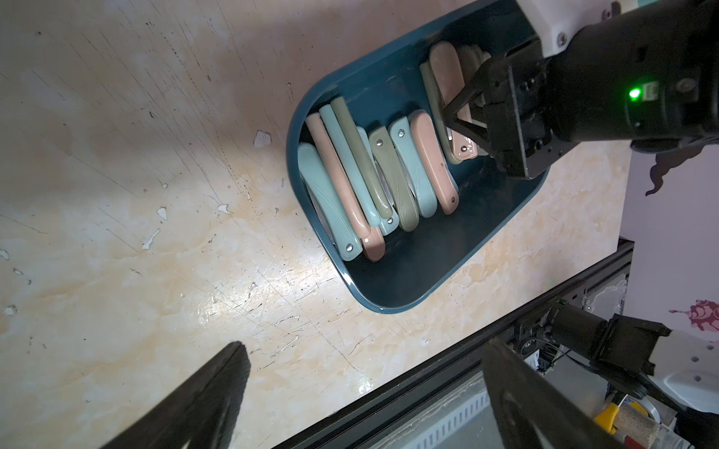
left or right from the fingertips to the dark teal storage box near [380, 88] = right
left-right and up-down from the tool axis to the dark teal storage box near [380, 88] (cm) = right by 1.7 / up by 8.4
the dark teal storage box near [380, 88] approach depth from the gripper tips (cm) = 18.0
